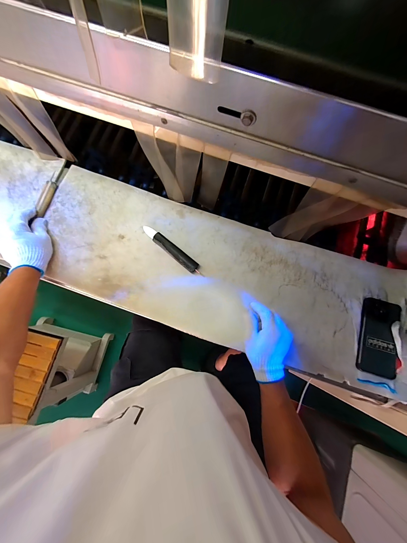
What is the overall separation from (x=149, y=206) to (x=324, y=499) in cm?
67.9

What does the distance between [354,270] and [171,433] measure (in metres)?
0.543

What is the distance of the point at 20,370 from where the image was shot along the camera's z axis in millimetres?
678

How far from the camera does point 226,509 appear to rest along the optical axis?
0.607 feet

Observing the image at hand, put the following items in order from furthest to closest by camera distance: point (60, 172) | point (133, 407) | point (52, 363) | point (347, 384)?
1. point (52, 363)
2. point (60, 172)
3. point (347, 384)
4. point (133, 407)

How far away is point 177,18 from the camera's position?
0.697 feet

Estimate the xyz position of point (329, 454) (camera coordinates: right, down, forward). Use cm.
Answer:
(44.7, 65.1, 76.6)

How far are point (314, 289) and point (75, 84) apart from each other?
24.07 inches

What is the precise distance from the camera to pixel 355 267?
0.540 meters

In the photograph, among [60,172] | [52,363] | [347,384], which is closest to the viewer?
[347,384]

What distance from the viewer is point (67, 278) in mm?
518

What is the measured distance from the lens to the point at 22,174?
22.64 inches

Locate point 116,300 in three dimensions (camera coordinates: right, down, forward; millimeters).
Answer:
(-205, 68, 507)

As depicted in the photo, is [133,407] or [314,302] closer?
[133,407]

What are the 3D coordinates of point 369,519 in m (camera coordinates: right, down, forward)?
(0.422, 0.630, 0.548)

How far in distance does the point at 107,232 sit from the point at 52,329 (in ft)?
2.813

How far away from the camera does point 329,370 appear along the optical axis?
476mm

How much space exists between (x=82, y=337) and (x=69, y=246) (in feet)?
2.391

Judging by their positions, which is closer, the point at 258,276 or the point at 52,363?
the point at 258,276

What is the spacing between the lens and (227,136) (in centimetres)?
33.4

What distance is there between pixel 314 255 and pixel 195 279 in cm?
30.5

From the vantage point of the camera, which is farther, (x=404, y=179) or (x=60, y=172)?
(x=60, y=172)

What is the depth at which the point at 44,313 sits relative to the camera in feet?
3.867
